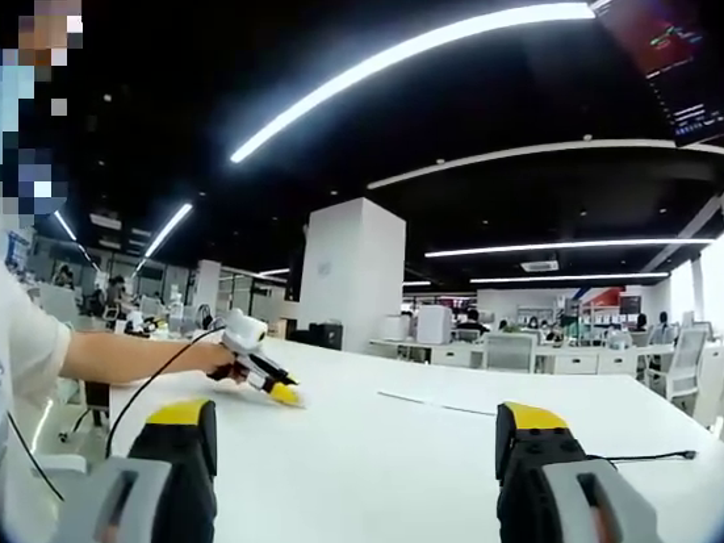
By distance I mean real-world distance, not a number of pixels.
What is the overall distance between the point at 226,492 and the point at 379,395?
0.48 m

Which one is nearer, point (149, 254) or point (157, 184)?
point (157, 184)

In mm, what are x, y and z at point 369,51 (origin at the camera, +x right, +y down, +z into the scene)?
(71, -1682, 1632)

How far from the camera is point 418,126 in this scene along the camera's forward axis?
8.053 ft

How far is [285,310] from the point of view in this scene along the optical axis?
4.45m

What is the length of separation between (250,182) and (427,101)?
8.425ft

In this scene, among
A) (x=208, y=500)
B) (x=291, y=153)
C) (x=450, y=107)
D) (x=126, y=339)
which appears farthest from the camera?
(x=291, y=153)

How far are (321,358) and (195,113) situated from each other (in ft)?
8.95

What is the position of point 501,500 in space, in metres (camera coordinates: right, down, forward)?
(0.048, 0.076, 0.061)

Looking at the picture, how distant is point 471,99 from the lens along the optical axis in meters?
1.98

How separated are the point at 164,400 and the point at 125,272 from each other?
21.582ft

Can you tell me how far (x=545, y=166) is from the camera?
2.61 meters

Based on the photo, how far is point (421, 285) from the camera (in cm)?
560.8

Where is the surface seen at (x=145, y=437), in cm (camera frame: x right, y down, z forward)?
(-7.4, 5.5, 6.0)

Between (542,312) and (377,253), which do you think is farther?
(542,312)

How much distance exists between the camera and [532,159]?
8.471ft

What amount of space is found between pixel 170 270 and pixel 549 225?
24.605ft

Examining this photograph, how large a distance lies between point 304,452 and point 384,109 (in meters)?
2.66

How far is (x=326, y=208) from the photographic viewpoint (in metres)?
4.12

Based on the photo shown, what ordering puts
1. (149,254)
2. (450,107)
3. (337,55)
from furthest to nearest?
(149,254) → (450,107) → (337,55)

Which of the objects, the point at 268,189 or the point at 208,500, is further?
the point at 268,189

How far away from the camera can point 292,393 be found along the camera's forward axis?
0.46 meters

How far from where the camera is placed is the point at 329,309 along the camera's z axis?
357.0cm
